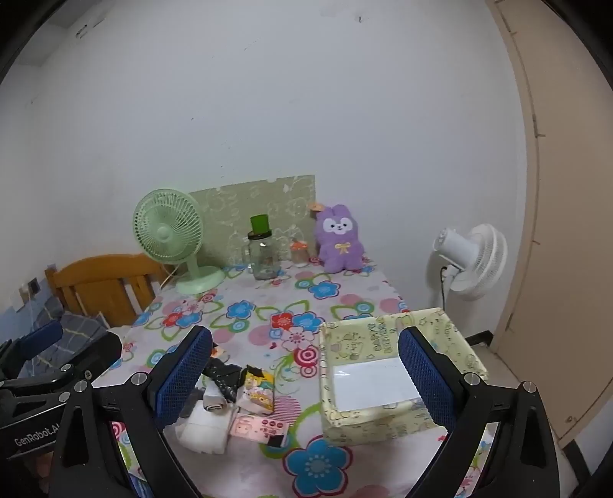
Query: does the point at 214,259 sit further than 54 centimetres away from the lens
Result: yes
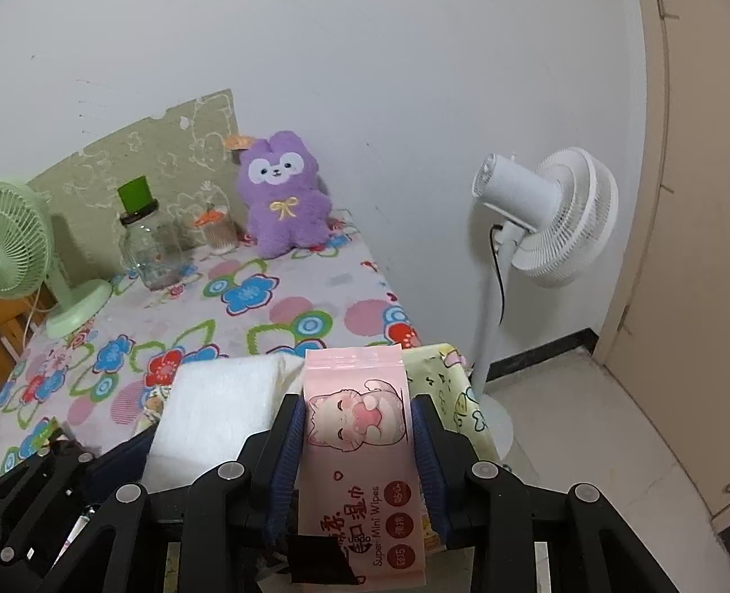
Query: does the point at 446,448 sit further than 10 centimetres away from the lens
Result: no
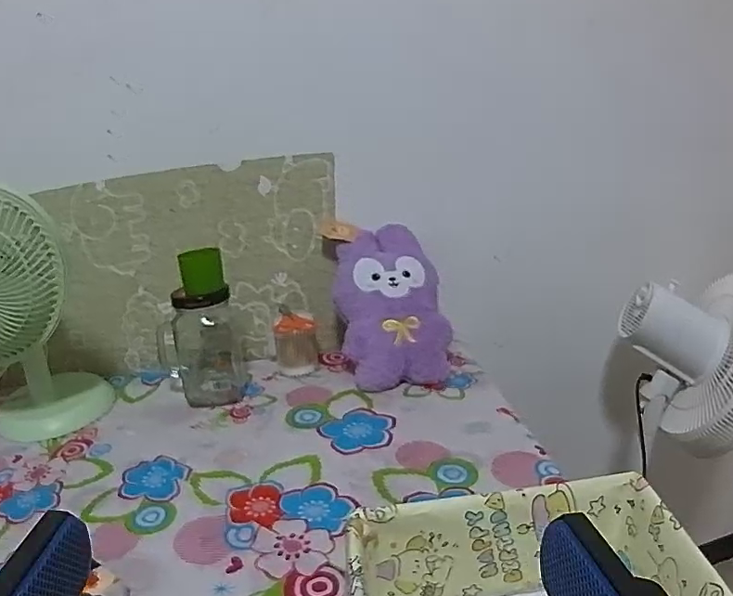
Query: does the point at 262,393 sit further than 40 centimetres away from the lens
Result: yes
